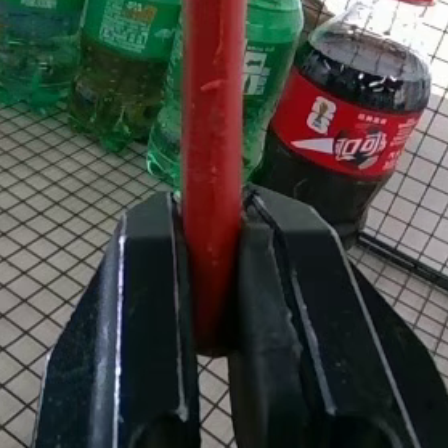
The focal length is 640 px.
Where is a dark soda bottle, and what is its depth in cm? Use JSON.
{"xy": [357, 95], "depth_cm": 26.9}
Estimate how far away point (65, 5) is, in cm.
37.7
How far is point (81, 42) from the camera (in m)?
0.374
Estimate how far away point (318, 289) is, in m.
0.068
